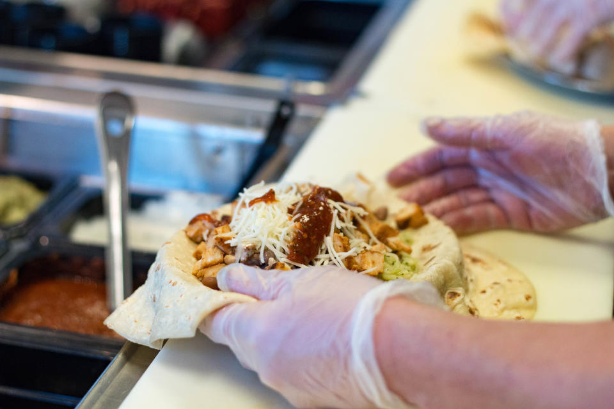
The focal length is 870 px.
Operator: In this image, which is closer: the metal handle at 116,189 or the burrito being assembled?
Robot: burrito being assembled
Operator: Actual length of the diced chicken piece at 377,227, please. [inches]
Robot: 1.2
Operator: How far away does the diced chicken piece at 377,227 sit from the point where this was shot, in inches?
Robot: 26.8
